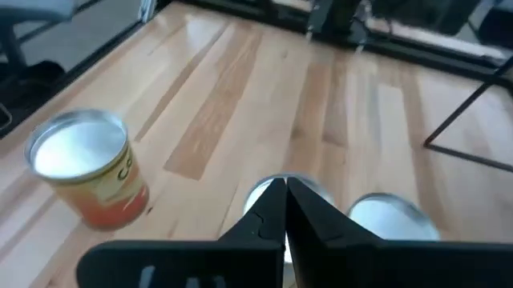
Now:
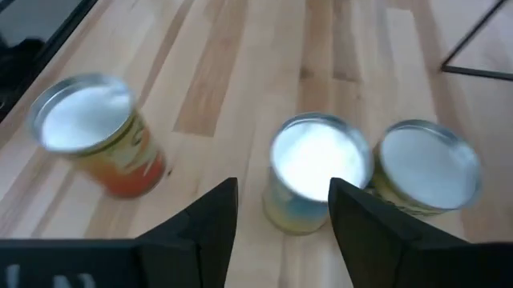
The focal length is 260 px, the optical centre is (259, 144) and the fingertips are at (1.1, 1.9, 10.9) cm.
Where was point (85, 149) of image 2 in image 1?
[72, 178]
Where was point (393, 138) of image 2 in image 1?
[363, 208]
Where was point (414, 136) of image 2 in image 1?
[383, 209]
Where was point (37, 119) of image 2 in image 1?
[34, 144]
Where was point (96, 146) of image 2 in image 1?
[83, 176]
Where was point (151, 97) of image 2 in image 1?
[147, 136]
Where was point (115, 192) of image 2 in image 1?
[91, 223]
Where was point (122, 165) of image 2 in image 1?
[104, 197]
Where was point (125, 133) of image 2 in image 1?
[113, 167]
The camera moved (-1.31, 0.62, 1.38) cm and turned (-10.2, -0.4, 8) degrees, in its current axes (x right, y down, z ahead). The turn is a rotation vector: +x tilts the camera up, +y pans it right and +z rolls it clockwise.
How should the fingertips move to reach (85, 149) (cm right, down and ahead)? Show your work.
Same point in image 1: (72, 178)
Lens distortion: small
Corrected for the turn = (72, 178) rotated by (10.2, 0.4, -8) degrees = (81, 157)
Disparity in y = 157 - 149 = 8 px, too small to triangulate
Estimated depth ≈ 17.3 cm
Right of the camera = (x - centre x) · depth / focal length = (85 - 259) · 17.3 / 260 = -11.6 cm
Down from the camera = (y - centre y) · depth / focal length = (149 - 144) · 17.3 / 260 = 0.3 cm
Offset = (right, down, depth) - fingertips = (-11.6, 0.3, 17.3) - (1.1, 1.9, 10.9) = (-12.7, -1.6, 6.4) cm
Between the fingers? no
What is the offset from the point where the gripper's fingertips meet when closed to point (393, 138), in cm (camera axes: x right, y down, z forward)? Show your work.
Same point in image 1: (363, 208)
Lens distortion: small
Corrected for the turn = (363, 208) rotated by (10.2, 0.4, -8) degrees = (367, 146)
Disparity in x = 367 - 393 = -26 px
Pixels from centre = 367 - 259 = 108 px
Depth = (focal length · move right - pixels from centre · move ahead) / disparity = (260 · (-1.31) - 108 · 1.38) / (-26) = (-340.6 - 149.04) / (-26) = -489.64 / (-26) = 18.8 cm
Right of the camera = (x - centre x) · depth / focal length = (393 - 259) · 18.8 / 260 = 9.7 cm
Down from the camera = (y - centre y) · depth / focal length = (138 - 144) · 18.8 / 260 = -0.4 cm
Offset = (right, down, depth) - fingertips = (9.7, -0.4, 18.8) - (1.1, 1.9, 10.9) = (8.6, -2.3, 7.9) cm
Between the fingers? no
